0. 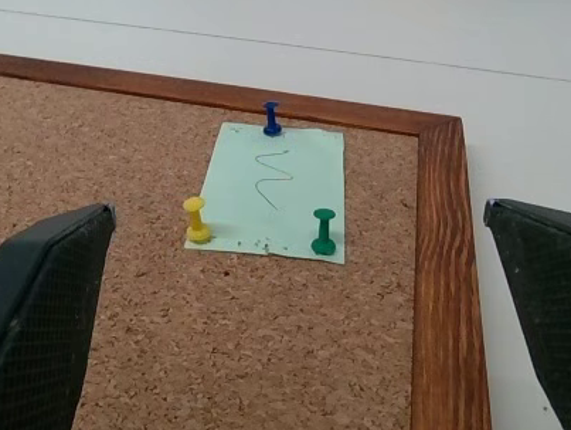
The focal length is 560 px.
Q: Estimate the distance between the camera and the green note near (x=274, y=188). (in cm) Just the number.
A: 20.0
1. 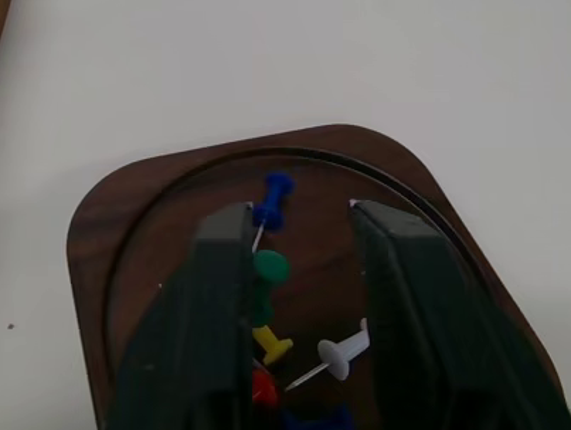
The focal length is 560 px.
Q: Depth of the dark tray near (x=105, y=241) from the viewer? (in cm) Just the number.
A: 11.9
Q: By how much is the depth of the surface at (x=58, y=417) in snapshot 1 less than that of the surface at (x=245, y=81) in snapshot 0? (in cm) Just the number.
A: 17.9
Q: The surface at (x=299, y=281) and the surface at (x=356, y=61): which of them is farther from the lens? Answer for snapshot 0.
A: surface at (x=356, y=61)
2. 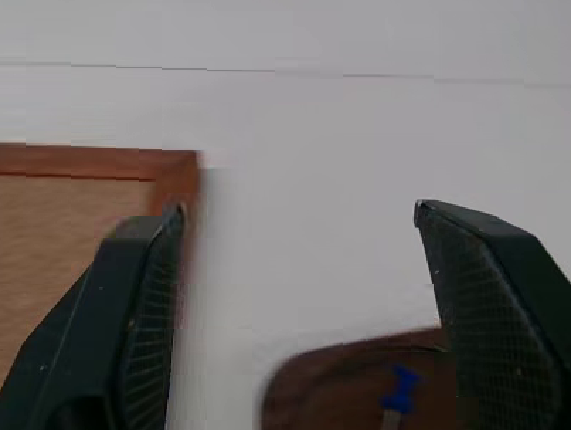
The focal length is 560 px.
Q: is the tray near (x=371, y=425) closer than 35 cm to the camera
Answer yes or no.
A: yes
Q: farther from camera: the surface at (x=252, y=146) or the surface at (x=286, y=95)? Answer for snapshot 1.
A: surface at (x=286, y=95)
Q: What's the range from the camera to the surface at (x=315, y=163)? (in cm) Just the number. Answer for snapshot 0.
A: 21.3
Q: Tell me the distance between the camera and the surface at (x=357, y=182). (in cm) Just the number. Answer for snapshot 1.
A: 14.4
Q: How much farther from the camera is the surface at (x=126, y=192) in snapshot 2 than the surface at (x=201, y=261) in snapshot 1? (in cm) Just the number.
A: 14.9
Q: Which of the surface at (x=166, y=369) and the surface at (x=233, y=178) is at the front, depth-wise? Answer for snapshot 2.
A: surface at (x=166, y=369)
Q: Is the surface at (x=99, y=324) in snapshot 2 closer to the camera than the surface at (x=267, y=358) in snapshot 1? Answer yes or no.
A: yes
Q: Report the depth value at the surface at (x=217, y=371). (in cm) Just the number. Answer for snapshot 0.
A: 14.2
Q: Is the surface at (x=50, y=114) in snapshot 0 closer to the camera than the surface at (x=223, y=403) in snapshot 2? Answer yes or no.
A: no
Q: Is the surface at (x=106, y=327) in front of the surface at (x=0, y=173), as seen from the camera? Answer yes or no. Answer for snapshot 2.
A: yes
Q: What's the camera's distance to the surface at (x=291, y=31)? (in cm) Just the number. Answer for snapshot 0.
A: 33.8
